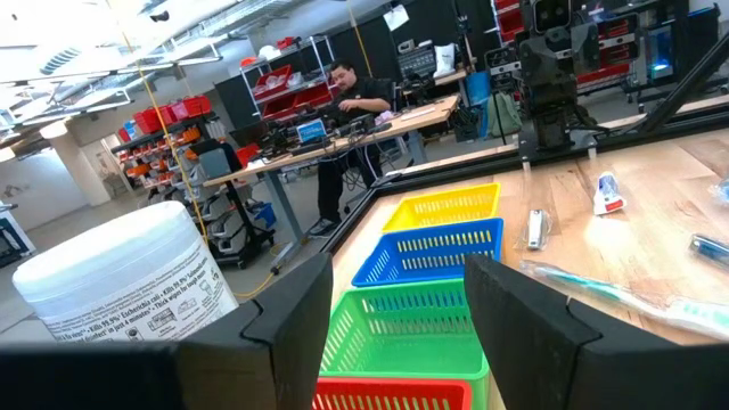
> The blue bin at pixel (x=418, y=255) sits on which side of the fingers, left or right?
Right
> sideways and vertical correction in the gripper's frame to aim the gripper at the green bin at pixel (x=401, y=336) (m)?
Right by 0.023 meters, down by 0.193 meters
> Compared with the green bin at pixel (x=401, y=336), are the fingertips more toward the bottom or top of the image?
Top
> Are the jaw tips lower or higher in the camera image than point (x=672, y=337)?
Higher
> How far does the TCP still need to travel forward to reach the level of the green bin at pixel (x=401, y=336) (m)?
Roughly 0.209 meters
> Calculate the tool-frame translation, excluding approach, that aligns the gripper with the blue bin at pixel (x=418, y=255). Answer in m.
Right by 0.054 meters, down by 0.162 meters
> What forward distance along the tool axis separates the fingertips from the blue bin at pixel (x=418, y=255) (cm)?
Roughly 32.6 centimeters
